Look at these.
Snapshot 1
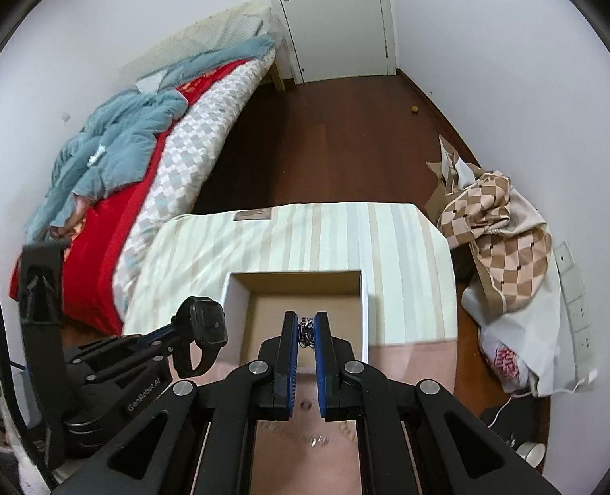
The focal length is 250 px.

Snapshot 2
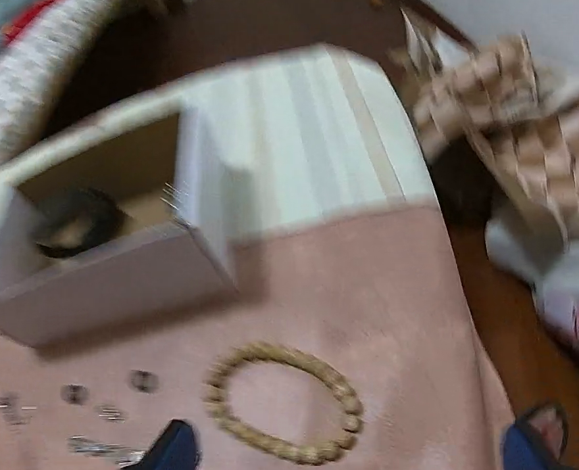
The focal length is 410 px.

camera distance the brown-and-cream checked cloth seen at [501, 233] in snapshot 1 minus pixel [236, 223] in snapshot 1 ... 0.08 metres
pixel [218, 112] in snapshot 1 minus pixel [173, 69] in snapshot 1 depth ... -0.64 metres
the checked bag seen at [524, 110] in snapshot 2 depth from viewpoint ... 0.57 metres
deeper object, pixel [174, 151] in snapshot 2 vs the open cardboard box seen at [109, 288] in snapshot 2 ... pixel [174, 151] in snapshot 2
